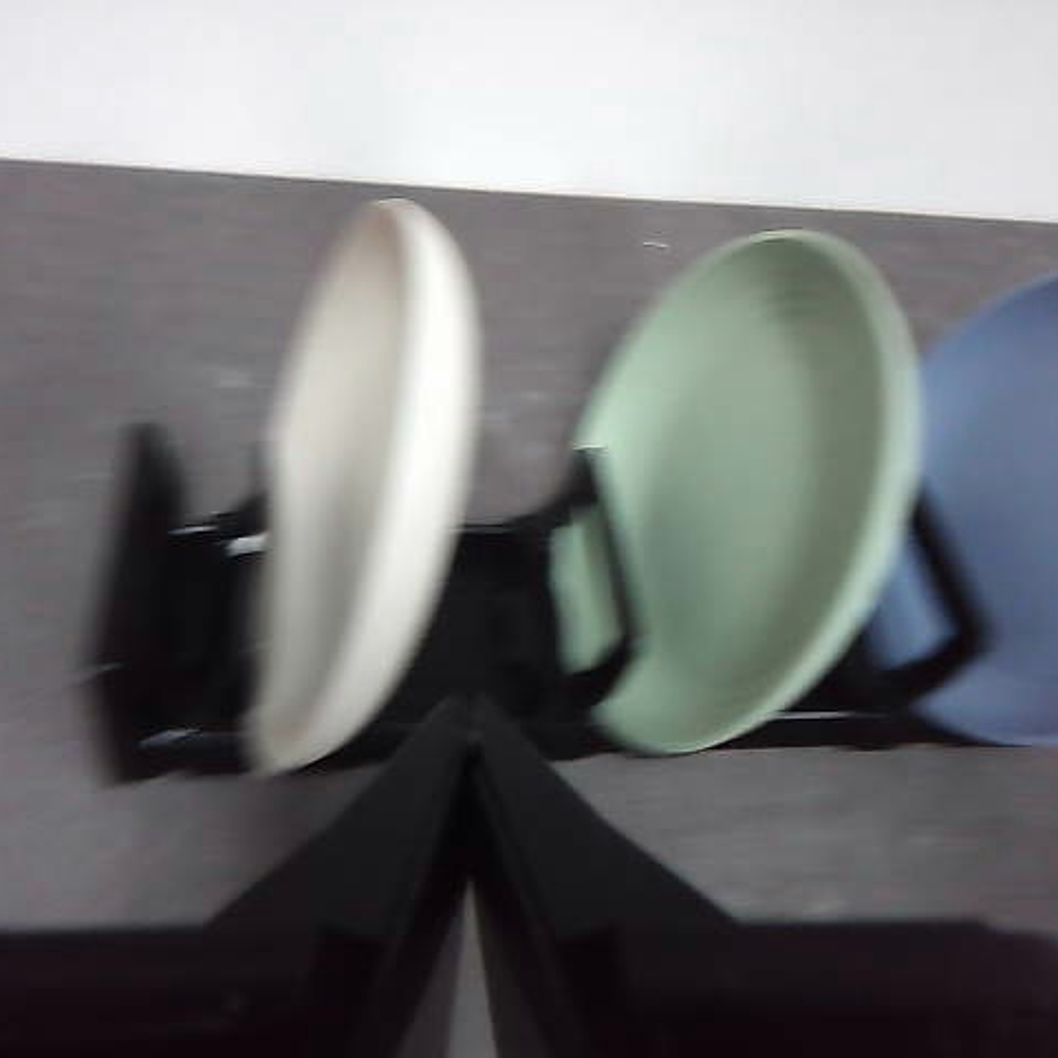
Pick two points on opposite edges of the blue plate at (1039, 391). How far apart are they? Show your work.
Real span ≈ 19.6 cm
Edges: (1035, 283), (1035, 743)
Span in pixels = 743 − 283 = 460 px
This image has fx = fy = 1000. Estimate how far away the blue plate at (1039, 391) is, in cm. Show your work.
Distance from the camera = focal length × real span ÷ span in pixels = 1000 × 19.6 ÷ 460 = 42.6 cm
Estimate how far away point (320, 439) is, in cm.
42.6
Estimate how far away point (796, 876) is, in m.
0.408
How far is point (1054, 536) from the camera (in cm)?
43.8
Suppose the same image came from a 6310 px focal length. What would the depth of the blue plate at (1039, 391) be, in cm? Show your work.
Distance from the camera = focal length × real span ÷ span in pixels = 6310 × 19.6 ÷ 460 = 268.9 cm
